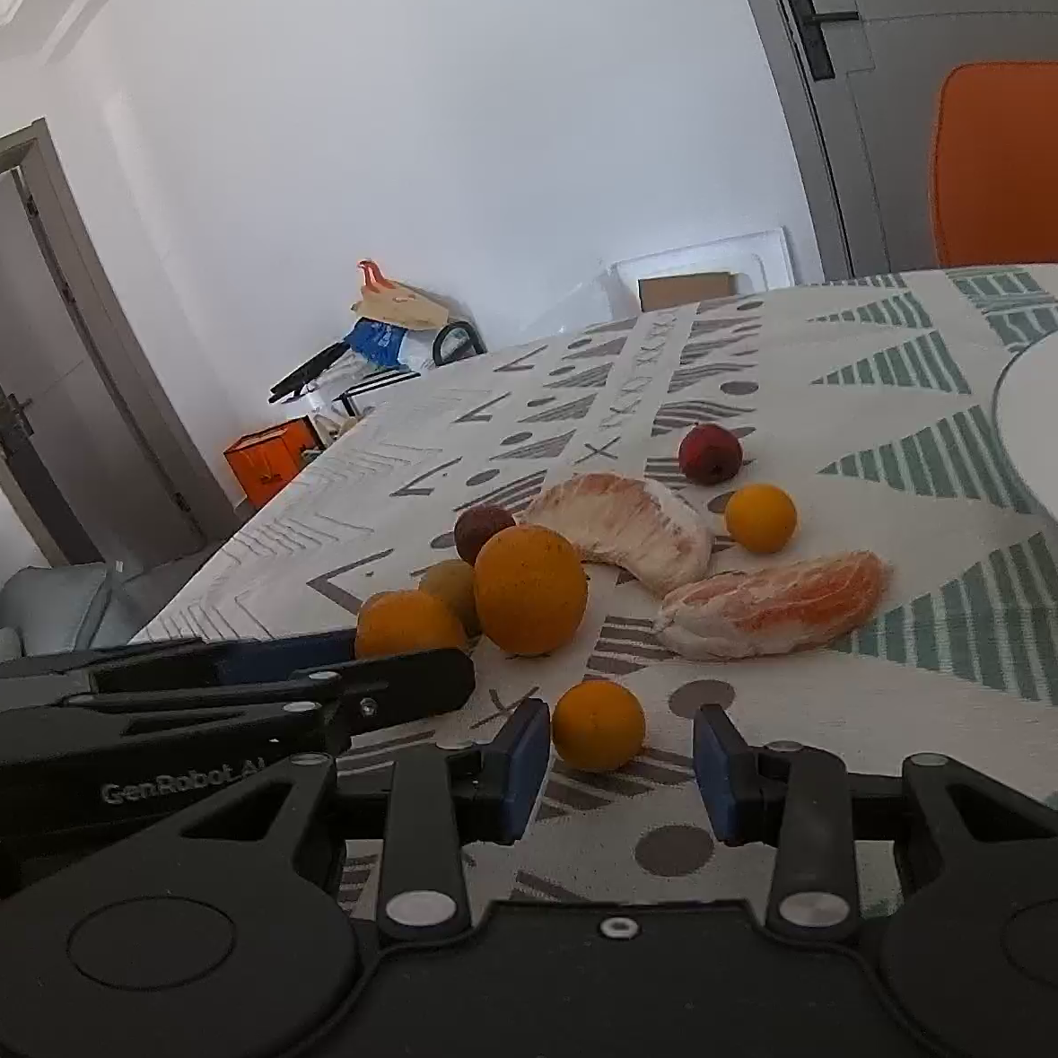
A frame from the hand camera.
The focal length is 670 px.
If this photo were rotated 90 degrees counterclockwise, would the peeled citrus segment at [797, 605] end up nearer the bottom or top? top
If the peeled citrus segment at [797, 605] swapped spots with whatever lies at the centre of the frame, would the centre item head left or right? right
Suppose both were swapped for identical balls at the same spots. Which ball would appear tinier, the red fruit at [712, 455] or the peeled citrus segment at [797, 605]? the red fruit
In the camera image, which one lacks the other on its right side: the orange at [533, 592] or the red fruit at [712, 455]? the red fruit
Spin the picture a full turn in its own plane. Which side of the red fruit at [712, 455] is the orange at [533, 592] on then, right or left? left
